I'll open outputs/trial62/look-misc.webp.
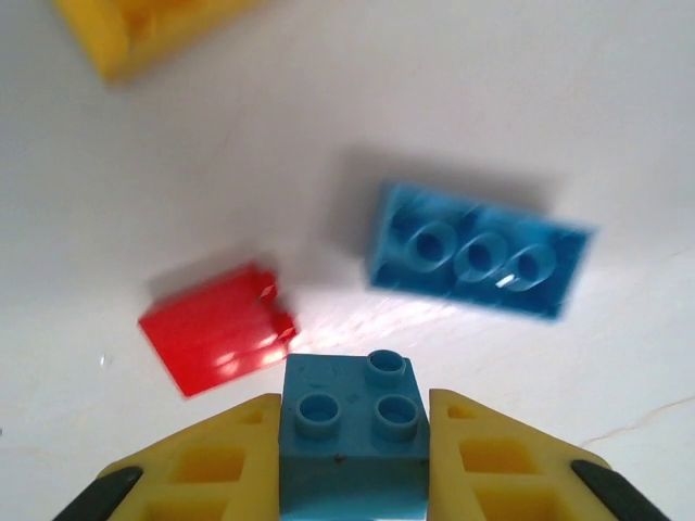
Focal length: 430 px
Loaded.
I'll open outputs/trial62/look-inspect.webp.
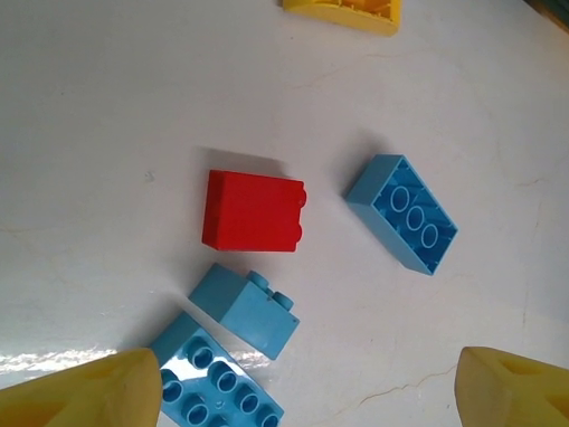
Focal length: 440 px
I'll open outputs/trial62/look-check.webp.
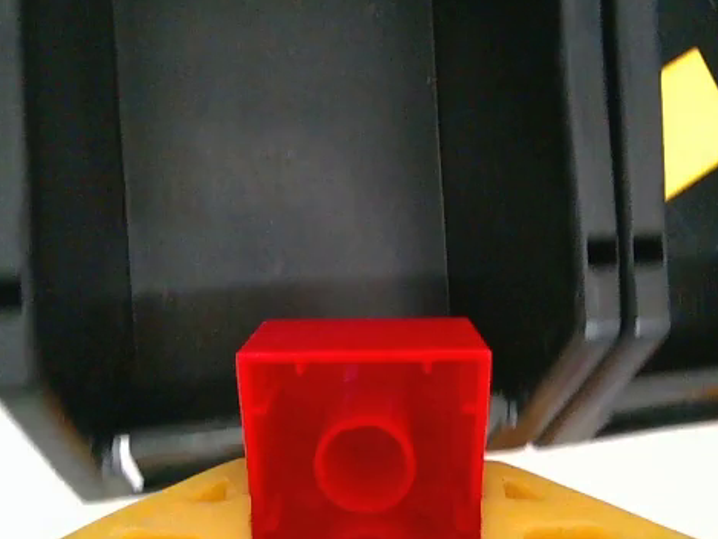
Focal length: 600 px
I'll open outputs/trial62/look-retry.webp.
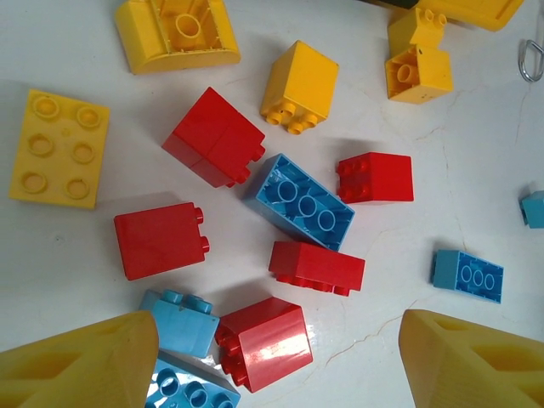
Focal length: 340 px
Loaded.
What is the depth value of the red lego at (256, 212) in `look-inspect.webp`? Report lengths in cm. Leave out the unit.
18.2
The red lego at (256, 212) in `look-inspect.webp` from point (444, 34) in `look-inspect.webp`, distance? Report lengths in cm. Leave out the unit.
16.4
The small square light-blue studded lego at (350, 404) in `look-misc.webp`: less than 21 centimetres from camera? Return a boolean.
True
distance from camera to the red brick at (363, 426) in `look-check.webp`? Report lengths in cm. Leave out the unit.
6.9
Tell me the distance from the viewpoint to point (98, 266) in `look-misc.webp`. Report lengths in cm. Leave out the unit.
14.1
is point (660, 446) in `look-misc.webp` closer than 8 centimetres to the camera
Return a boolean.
False
